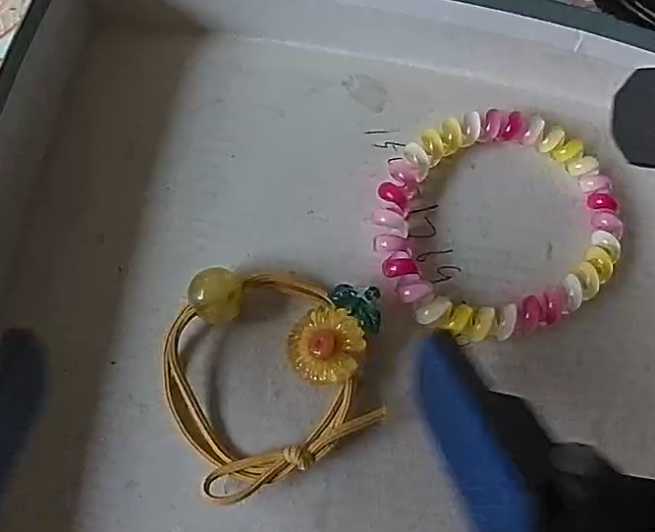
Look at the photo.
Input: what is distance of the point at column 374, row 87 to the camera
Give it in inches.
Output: 6.7 inches
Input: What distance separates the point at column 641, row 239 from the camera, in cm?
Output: 16.9 centimeters
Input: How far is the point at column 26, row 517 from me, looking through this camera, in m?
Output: 0.131 meters
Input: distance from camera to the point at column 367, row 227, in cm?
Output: 15.9 centimeters
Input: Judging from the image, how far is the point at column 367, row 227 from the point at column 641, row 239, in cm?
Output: 8.7 centimeters
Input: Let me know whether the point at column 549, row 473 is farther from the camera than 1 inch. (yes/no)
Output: yes
